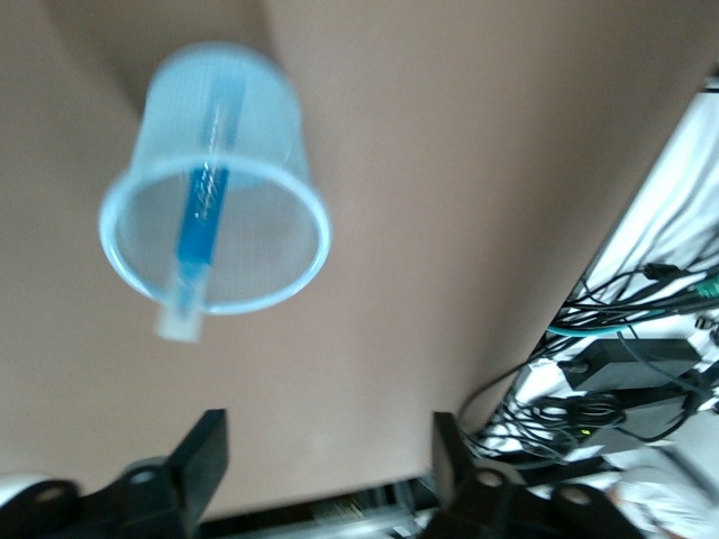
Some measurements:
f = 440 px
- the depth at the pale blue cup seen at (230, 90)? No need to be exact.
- 18 cm
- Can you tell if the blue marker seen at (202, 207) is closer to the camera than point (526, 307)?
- Yes
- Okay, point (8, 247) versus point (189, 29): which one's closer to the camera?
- Point (189, 29)
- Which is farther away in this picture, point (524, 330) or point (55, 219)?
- Point (524, 330)
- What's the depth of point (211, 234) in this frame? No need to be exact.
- 19 cm
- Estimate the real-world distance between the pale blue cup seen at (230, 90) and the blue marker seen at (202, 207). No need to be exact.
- 5 cm
